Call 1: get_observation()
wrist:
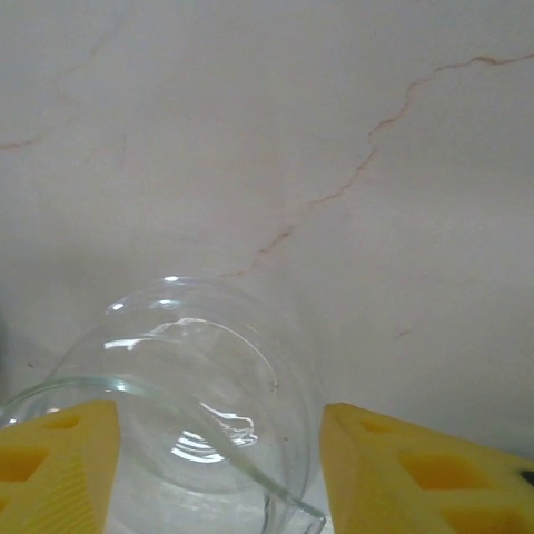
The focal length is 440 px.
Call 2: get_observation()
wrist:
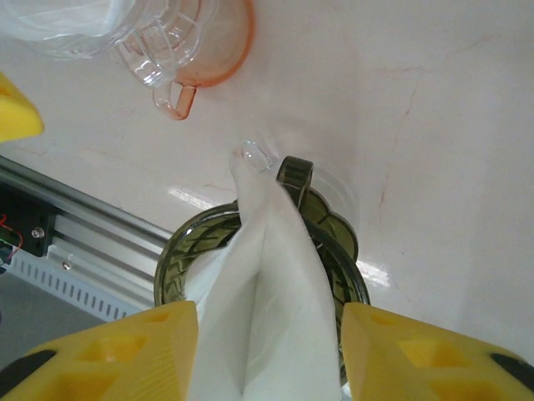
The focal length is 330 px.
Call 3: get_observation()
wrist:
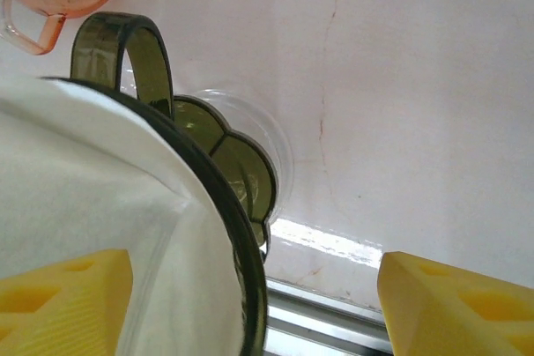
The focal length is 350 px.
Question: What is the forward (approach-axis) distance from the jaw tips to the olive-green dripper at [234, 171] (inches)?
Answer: 2.3

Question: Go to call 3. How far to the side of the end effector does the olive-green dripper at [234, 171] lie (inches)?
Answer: left 0.3

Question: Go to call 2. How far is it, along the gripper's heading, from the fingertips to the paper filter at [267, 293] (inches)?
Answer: 1.2

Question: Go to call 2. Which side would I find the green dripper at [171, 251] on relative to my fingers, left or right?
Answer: left

